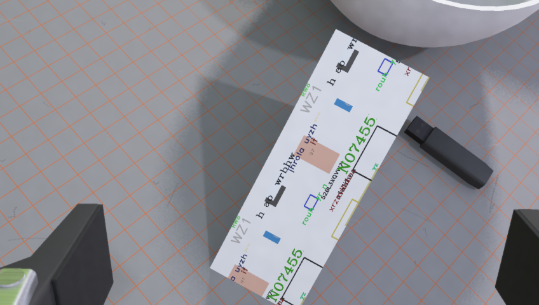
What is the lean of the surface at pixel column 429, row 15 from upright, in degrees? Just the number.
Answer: 4
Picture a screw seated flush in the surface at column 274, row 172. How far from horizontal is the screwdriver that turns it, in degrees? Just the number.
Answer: 56
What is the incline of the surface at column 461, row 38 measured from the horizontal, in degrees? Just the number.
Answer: 72
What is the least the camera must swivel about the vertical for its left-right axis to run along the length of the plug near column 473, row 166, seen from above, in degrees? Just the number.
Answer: 38
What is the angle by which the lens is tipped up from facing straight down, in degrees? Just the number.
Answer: 27
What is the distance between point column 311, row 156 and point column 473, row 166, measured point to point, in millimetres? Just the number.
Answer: 108
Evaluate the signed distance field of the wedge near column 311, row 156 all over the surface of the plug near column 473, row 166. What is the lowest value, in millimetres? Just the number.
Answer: 21
